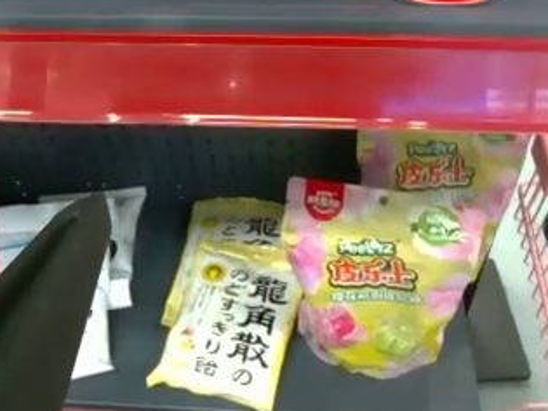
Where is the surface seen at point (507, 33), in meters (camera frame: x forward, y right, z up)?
(0.245, 0.099, 0.073)

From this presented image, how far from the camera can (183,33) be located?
0.253m

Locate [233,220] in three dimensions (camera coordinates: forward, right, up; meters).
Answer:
(0.702, -0.049, -0.020)

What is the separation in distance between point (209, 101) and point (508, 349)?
1010 mm

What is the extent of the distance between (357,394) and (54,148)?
0.458 meters

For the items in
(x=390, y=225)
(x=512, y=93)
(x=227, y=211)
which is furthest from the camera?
(x=227, y=211)

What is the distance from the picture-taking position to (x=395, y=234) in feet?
1.605

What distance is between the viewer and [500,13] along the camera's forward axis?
25.1 cm

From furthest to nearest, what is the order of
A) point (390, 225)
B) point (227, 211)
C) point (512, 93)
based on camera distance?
point (227, 211), point (390, 225), point (512, 93)

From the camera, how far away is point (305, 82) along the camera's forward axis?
0.841 ft

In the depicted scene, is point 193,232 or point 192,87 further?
point 193,232

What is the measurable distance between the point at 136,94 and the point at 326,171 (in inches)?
17.64

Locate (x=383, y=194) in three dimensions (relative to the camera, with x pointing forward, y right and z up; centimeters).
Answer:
(49.2, 9.4, 0.9)

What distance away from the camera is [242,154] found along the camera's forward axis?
2.250 ft

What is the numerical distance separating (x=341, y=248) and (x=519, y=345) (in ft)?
2.482

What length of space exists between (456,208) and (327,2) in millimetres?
267

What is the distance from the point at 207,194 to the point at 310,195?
0.845 feet

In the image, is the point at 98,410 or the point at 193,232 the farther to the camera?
the point at 193,232

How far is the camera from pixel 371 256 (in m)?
0.501

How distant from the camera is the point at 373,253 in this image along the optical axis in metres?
0.498

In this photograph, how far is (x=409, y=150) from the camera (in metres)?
0.590

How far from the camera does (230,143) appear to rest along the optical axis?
67.8 cm
